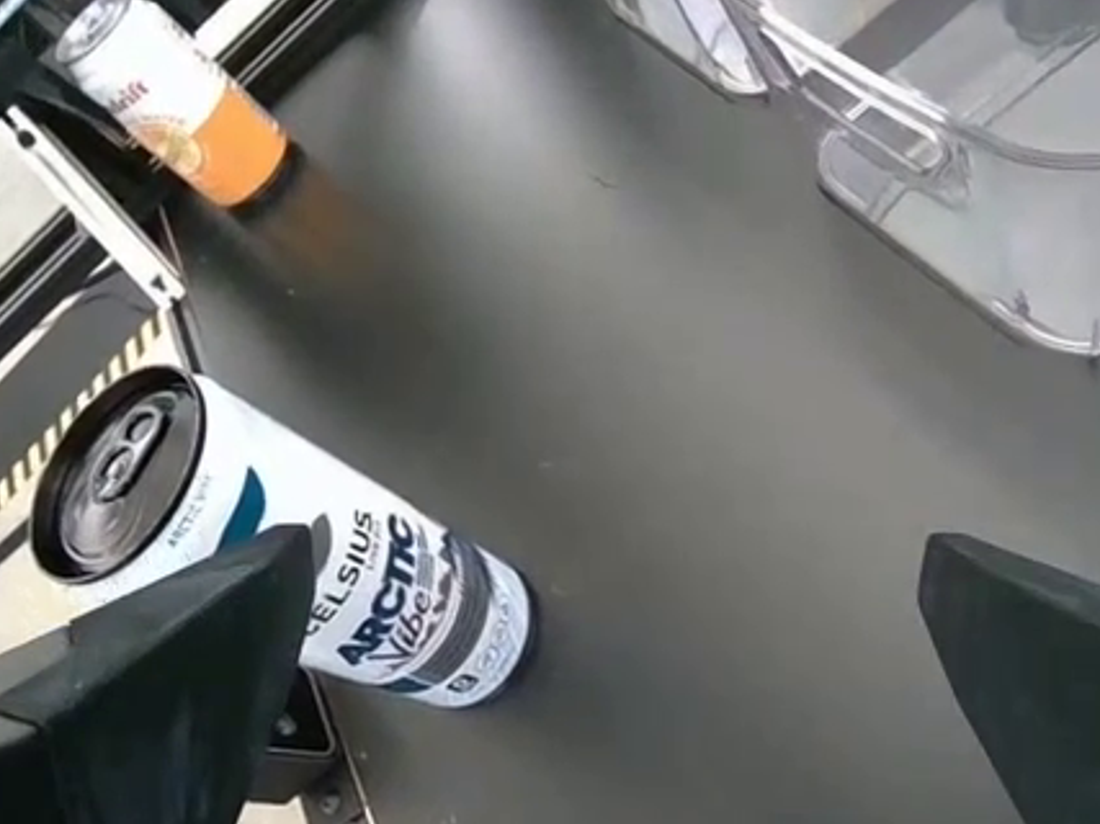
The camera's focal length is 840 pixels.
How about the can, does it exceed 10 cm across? no
